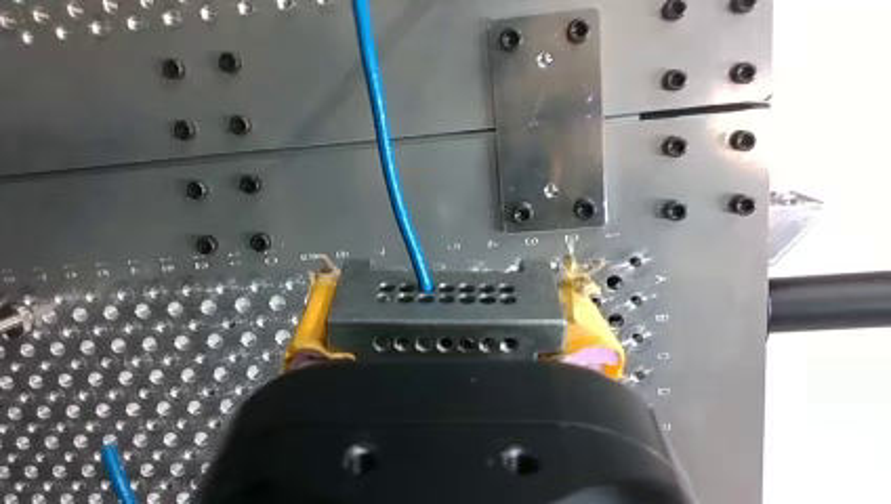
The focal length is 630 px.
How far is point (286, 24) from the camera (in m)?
0.31
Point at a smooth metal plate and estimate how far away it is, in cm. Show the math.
Position in the image: (545, 72)
Edges: (497, 122), (602, 119)
Apparent span = √((602 - 497)² + (122 - 119)²) = 105 px
True span ≈ 4.9 cm
Depth = focal length · true span / apparent span = 630 · 4.9 / 105 = 29.4 cm
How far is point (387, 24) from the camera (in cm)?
30.4
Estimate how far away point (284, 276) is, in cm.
34.2
